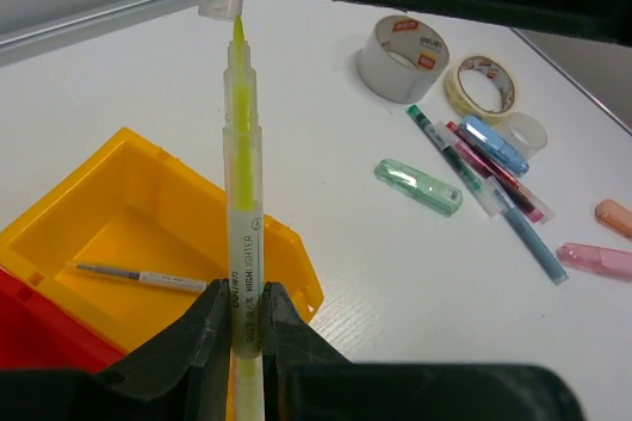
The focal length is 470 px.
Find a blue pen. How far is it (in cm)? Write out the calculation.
Position in the image: (549, 262)
Edge pixels: (486, 179), (562, 280)
Size in the image = sqrt((562 - 486)^2 + (280 - 179)^2) = 126 px
Real size ≈ 11.7 cm
Distance = focal length * real size / size in the image = 470 * 11.7 / 126 = 43.6 cm
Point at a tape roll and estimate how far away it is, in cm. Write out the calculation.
Position in the image: (400, 36)
Edge pixels: (368, 39), (436, 80)
Size in the image = sqrt((436 - 368)^2 + (80 - 39)^2) = 79 px
Real size ≈ 8.0 cm
Distance = focal length * real size / size in the image = 470 * 8.0 / 79 = 47.6 cm
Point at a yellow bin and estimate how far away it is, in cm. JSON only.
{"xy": [135, 210], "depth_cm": 36.0}
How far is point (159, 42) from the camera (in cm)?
45.4
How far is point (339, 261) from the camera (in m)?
0.389
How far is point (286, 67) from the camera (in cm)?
47.7
